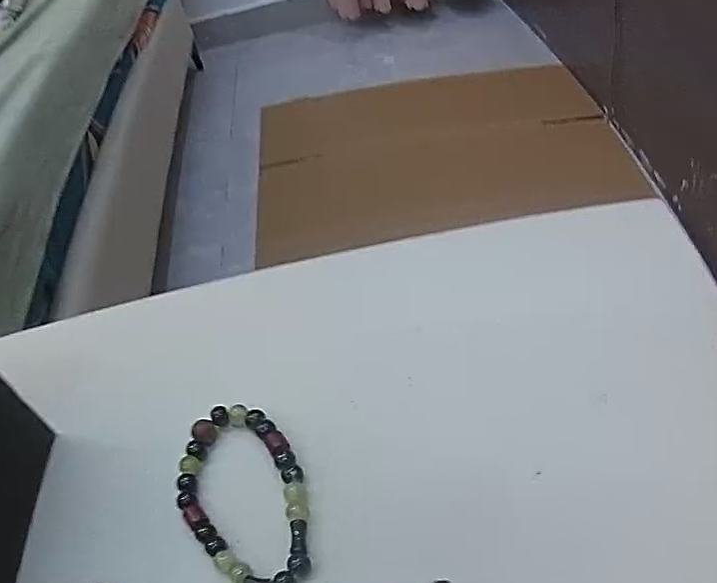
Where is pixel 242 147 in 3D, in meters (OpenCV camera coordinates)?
(-0.231, -0.306, 1.247)

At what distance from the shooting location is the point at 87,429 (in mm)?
248

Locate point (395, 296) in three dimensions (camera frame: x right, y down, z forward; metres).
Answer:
(0.016, 0.002, 0.270)

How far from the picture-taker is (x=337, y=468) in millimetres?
217

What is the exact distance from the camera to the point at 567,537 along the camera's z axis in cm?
18.5

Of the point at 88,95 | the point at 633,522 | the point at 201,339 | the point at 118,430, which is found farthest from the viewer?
the point at 88,95

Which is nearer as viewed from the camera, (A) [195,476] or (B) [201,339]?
(A) [195,476]

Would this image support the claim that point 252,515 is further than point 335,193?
No

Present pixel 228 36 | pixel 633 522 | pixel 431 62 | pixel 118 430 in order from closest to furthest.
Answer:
pixel 633 522 → pixel 118 430 → pixel 431 62 → pixel 228 36

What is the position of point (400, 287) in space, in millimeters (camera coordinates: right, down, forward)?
(19, -2, 272)

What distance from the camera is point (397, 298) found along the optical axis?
0.880ft

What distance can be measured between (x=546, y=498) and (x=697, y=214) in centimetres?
83.3

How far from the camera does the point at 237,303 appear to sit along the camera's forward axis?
0.28 m

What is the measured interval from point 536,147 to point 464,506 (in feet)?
3.26

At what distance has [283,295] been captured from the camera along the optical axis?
28.2 centimetres

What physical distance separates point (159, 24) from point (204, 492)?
4.000ft

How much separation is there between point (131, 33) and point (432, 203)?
0.60 meters

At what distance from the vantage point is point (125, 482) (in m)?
0.23

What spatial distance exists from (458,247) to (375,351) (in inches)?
2.70

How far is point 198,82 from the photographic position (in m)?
1.53

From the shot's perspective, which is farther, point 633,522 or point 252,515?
point 252,515

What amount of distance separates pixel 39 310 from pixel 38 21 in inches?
21.82

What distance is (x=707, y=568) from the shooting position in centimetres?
16.7
